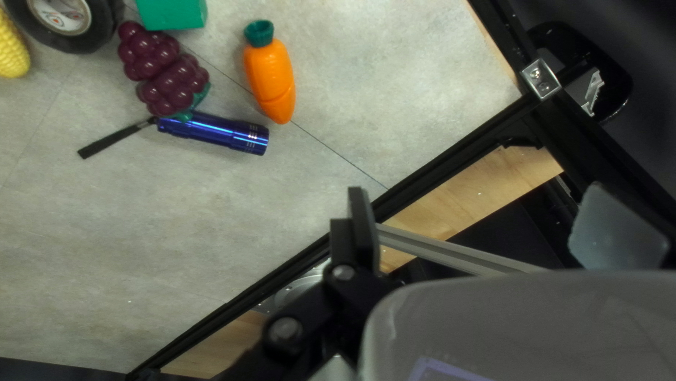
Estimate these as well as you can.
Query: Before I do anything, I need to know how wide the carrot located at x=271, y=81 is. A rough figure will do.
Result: About 0.03 m.
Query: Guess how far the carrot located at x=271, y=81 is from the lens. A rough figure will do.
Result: It's roughly 0.27 m from the lens.
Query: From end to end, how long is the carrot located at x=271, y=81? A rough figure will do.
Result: I make the carrot located at x=271, y=81 about 0.08 m.
